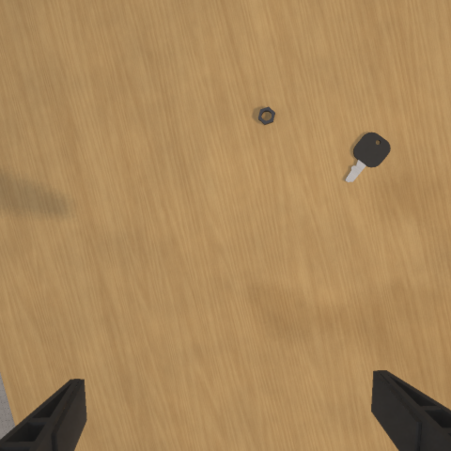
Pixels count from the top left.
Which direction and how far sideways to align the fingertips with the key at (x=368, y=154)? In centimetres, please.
Roughly 13.2cm to the right for the key at (x=368, y=154).
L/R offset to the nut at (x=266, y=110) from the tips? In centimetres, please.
Best guess: 4.9cm to the right.
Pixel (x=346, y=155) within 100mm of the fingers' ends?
Nope
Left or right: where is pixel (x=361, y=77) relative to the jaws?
Hmm, right.
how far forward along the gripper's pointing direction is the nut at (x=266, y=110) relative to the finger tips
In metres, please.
The nut at (x=266, y=110) is 0.225m ahead.
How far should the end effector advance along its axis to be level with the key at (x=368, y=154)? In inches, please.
Roughly 8.3in ahead of the tips.
